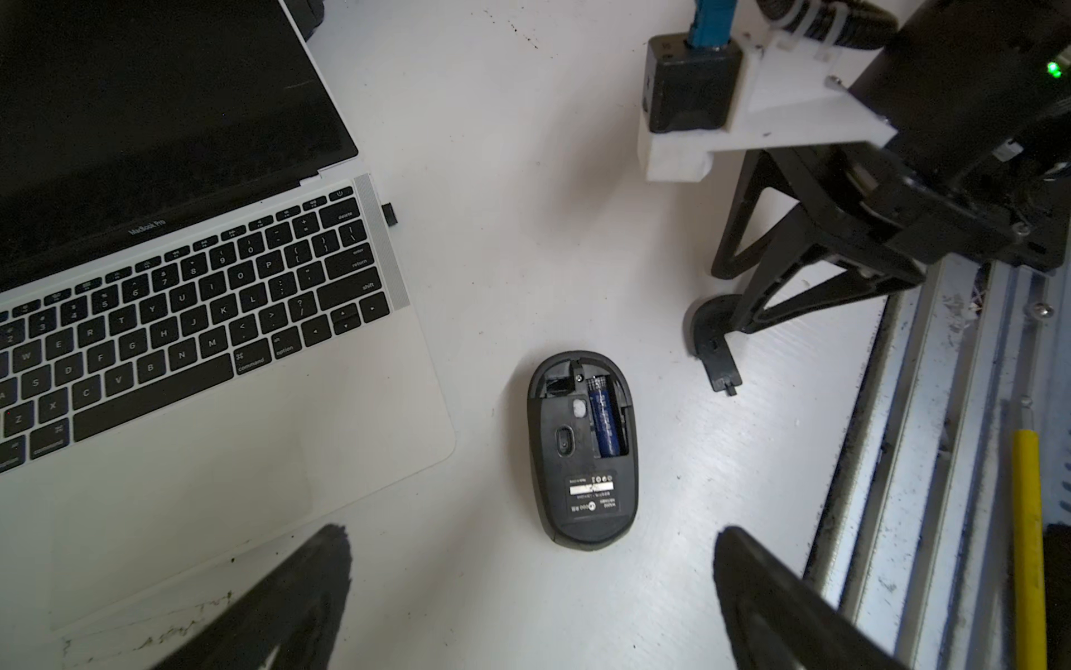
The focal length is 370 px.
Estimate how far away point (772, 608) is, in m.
0.073
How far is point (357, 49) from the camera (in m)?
0.317
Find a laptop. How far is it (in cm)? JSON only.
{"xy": [174, 290], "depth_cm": 24.9}
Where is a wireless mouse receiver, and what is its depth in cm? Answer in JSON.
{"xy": [390, 215], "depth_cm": 26.4}
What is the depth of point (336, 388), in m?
0.230
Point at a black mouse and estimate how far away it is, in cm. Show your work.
Position in the image: (582, 452)
Opposite edges: (530, 455), (637, 445)
Apparent span = √((637 - 530)² + (455 - 445)²) = 107 px
Actual span ≈ 5.6 cm
Depth = focal length × actual span / apparent span = 370 × 5.6 / 107 = 19.4 cm
